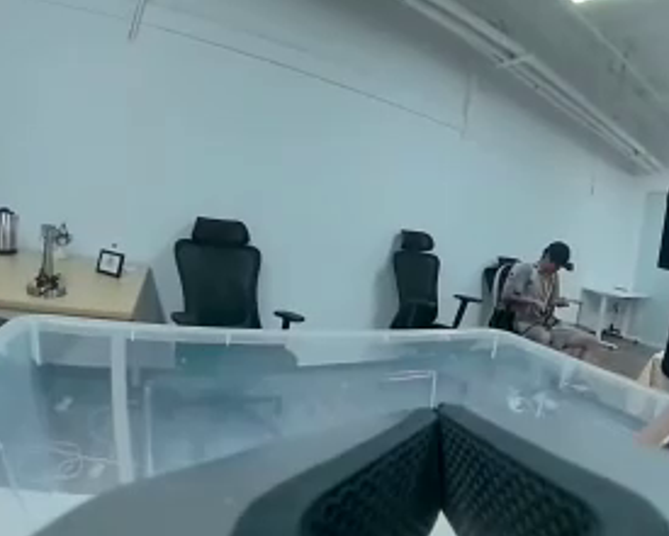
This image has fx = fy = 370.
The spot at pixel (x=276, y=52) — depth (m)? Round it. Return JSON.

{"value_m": 2.3}

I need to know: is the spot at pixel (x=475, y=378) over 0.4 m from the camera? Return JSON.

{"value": true}

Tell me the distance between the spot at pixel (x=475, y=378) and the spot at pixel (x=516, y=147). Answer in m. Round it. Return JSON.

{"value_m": 3.4}

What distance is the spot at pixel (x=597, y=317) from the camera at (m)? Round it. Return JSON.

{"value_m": 4.0}

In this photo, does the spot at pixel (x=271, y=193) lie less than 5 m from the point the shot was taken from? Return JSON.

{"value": true}

